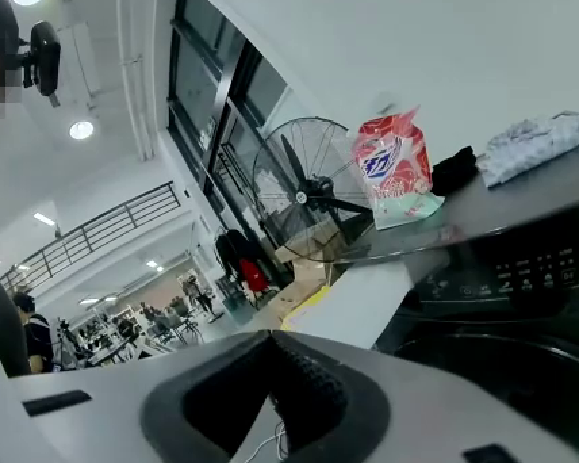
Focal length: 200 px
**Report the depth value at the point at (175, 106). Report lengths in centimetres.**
about 349.3 centimetres

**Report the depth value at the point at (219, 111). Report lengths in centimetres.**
about 227.4 centimetres

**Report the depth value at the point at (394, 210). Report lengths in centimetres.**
about 42.3 centimetres

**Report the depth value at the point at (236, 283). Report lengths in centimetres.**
about 344.1 centimetres

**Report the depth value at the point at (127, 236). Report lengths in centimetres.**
about 411.1 centimetres

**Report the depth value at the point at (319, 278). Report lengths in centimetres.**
about 159.6 centimetres

